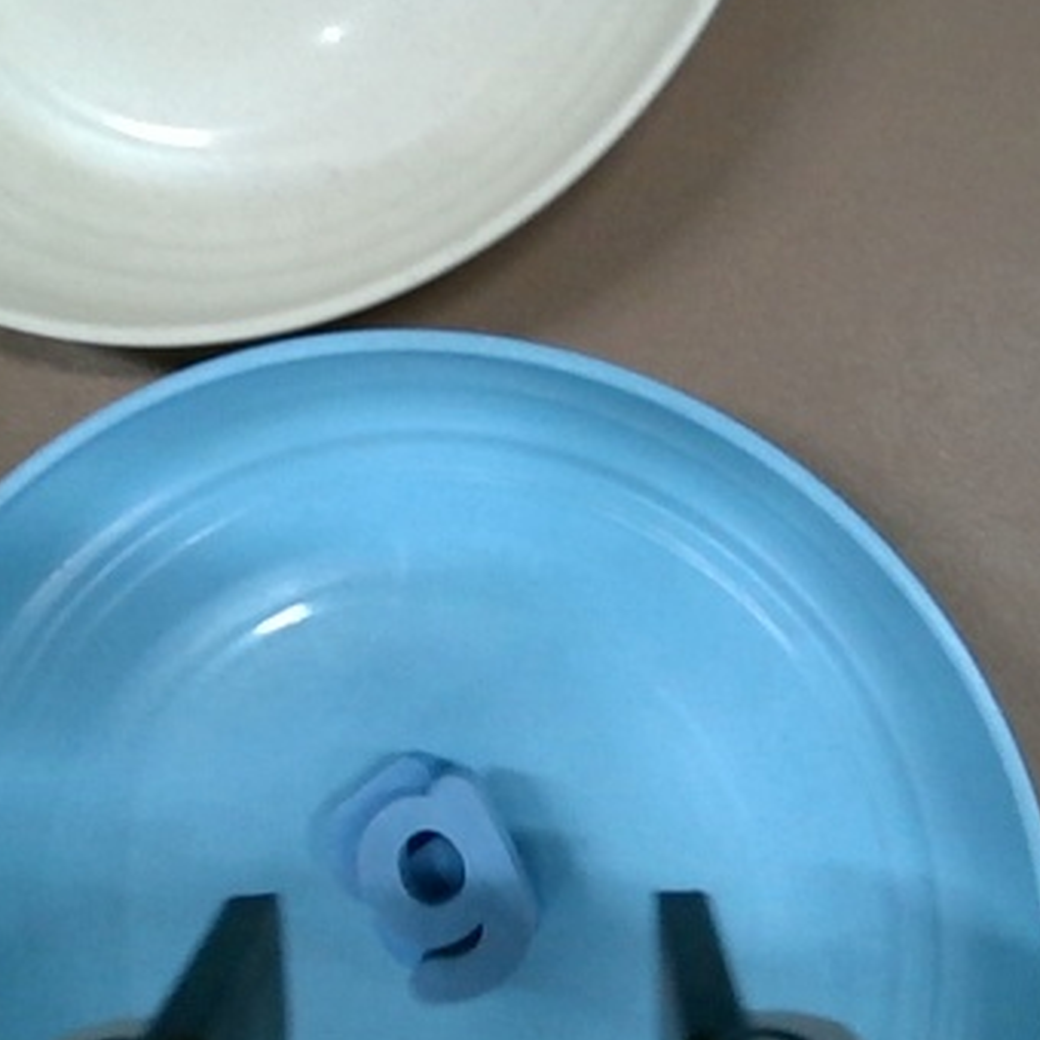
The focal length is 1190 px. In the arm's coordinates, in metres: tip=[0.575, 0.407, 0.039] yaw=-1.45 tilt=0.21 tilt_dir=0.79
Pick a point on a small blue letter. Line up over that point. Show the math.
Small blue letter: at (435, 876)
Spot straight below the gripper: (494, 897)
Error right in the image ~ -0.011 m
Error up in the image ~ 0.002 m
Image right, in the arm's axes = (cos(yaw), sin(yaw)) = (cos(-1.45), sin(-1.45)) = (0.121, -0.993)
Image up, in the arm's axes = (-sin(yaw), cos(yaw)) = (0.993, 0.121)
Move = error right * image right + error up * image up = -0.011 * (0.121, -0.993) + 0.002 * (0.993, 0.121) = (0.001, 0.011) m
Goal = tip + move = (0.575, 0.407) + (0.001, 0.011) = (0.576, 0.418) m
Distance to move = sqrt(0.001**2 + 0.011**2) = 0.011 m
Already lined up (within 0.02 m)? 0.011 < 0.02, so yes
